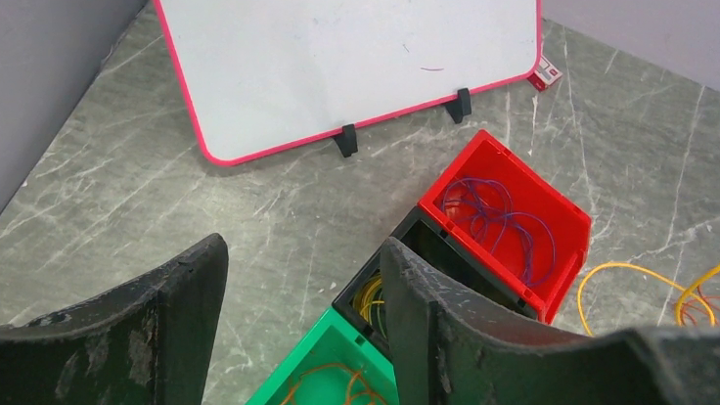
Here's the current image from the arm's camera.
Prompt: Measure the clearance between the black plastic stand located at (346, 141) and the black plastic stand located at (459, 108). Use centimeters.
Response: 13.4 cm

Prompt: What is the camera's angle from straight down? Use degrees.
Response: 26 degrees

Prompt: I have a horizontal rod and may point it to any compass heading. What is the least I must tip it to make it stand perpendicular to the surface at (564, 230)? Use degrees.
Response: 7 degrees

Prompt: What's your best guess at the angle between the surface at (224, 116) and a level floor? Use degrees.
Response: 41 degrees

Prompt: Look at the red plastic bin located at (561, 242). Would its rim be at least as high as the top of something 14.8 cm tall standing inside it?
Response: no

